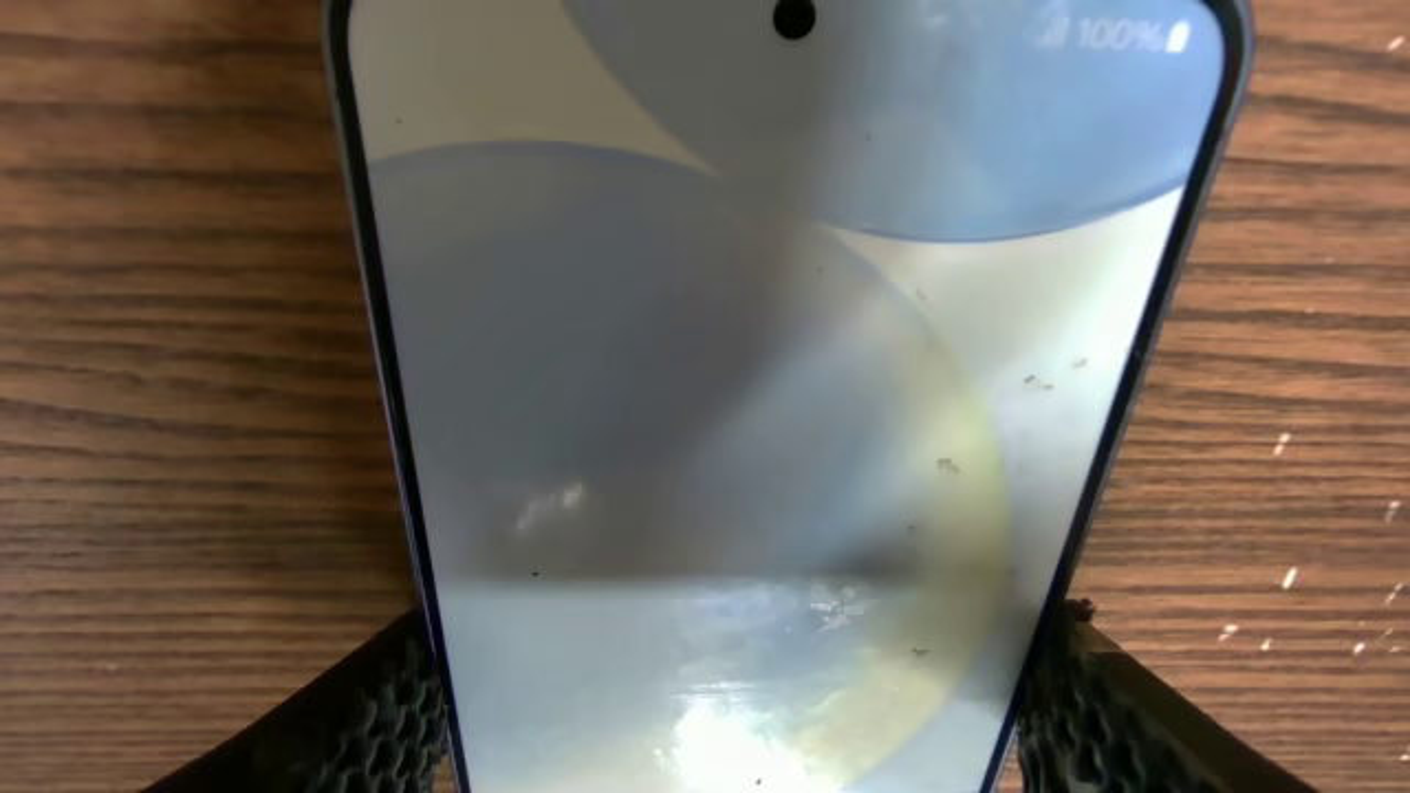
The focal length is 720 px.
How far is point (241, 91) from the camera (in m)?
0.065
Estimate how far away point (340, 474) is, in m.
0.085
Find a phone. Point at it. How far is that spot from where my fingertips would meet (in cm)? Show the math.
Where the fingertips would meet: pixel (699, 651), depth ≈ 9.5 cm
Phone: pixel (728, 441), depth ≈ 7.5 cm
Forward = object depth - fingertip depth = 7.5 - 9.5 = -2.0 cm
Right of the fingertips ≈ 0.3 cm
Down from the fingertips ≈ -2.9 cm
Straight-line distance = sqrt(forward^2 + right^2 + down^2) = sqrt((-2.0)^2 + 0.3^2 + (-2.9)^2) = 3.5 cm
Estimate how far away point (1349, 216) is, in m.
0.073
